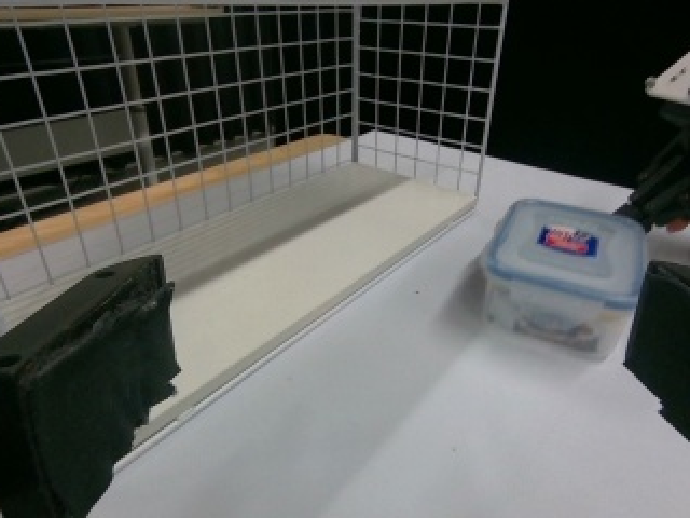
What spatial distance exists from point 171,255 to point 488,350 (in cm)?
23.6

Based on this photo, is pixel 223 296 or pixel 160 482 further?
pixel 223 296

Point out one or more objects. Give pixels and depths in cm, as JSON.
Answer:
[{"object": "box", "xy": [561, 268], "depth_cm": 27.5}]

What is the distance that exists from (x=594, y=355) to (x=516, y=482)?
0.375ft

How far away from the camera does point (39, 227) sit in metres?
0.41

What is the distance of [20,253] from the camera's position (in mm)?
352

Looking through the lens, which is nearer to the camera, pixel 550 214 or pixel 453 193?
pixel 550 214

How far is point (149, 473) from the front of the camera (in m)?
0.21

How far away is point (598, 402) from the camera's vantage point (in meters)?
0.25

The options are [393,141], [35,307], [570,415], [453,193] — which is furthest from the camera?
[393,141]

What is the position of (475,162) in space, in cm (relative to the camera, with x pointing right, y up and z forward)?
(16.7, 12.3, 59.4)

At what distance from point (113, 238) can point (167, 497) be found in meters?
0.22

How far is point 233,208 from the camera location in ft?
1.40

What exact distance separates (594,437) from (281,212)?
0.29 meters

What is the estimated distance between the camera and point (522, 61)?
69.6 cm

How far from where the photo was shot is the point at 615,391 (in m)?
0.26

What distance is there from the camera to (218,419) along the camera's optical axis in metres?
0.24

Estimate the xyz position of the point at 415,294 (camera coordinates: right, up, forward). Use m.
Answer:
(0.051, -0.026, 0.340)
